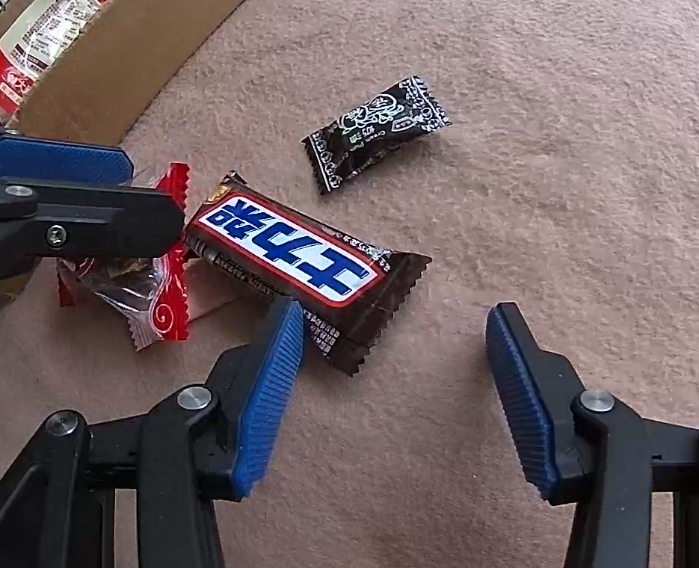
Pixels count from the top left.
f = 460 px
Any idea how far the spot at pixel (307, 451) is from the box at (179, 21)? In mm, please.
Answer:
~197 mm.
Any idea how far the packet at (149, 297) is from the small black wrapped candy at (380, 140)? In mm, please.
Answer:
~93 mm.
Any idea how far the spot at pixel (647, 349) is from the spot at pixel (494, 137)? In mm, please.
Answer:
~87 mm.
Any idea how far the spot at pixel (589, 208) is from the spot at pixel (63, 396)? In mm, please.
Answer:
~206 mm.
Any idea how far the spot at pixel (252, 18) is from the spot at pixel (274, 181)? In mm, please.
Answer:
~108 mm.
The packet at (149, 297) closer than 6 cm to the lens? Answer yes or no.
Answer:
No.
